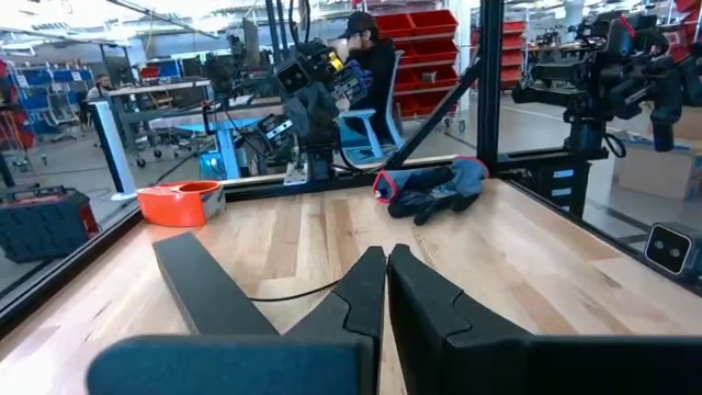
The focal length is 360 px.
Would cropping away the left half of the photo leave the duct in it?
no
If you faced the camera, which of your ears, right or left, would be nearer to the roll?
right
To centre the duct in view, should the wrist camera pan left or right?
left
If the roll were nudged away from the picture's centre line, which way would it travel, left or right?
left
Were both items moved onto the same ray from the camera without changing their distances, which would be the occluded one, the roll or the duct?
the roll
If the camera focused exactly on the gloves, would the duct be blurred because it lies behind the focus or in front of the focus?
in front of the focus
